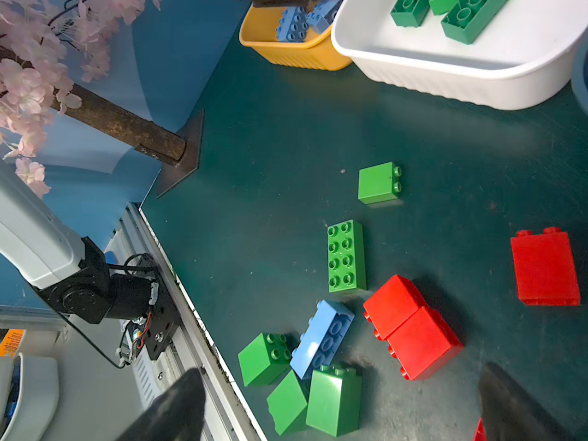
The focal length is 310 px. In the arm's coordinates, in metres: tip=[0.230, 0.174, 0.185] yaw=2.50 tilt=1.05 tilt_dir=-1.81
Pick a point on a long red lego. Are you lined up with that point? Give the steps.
Long red lego: pixel (542, 253)
Spot straight below the gripper: (468, 373)
Gap right in the picture ≈ 0.064 m
Gap up in the picture ≈ 0.064 m
Picture right, in the arm's axes = (cos(yaw), sin(yaw)) = (cos(2.50), sin(2.50)) = (-0.801, 0.598)
Picture up, in the arm's axes = (-sin(yaw), cos(yaw)) = (-0.598, -0.801)
Move = gap right × picture right + gap up × picture up = 0.064 × (-0.801, 0.598) + 0.064 × (-0.598, -0.801) = (-0.090, -0.013) m
New position = tip + move = (0.230, 0.174) + (-0.090, -0.013) = (0.140, 0.161) m
Length of the move = √((-0.090)² + (-0.013)²) = 0.091 m
Lined up (within 0.02 m)? 0.091 ≥ 0.02, so no
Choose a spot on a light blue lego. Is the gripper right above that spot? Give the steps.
Light blue lego: pixel (330, 322)
Spot straight below the gripper: (468, 373)
Gap right in the picture ≈ -0.102 m
Gap up in the picture ≈ 0.038 m
Picture right, in the arm's axes = (cos(yaw), sin(yaw)) = (cos(2.50), sin(2.50)) = (-0.801, 0.598)
Picture up, in the arm's axes = (-sin(yaw), cos(yaw)) = (-0.598, -0.801)
Move = gap right × picture right + gap up × picture up = -0.102 × (-0.801, 0.598) + 0.038 × (-0.598, -0.801) = (0.059, -0.091) m
New position = tip + move = (0.230, 0.174) + (0.059, -0.091) = (0.289, 0.083) m
Length of the move = √(0.059² + (-0.091)²) = 0.108 m
Lined up (within 0.02 m)? 0.108 ≥ 0.02, so no
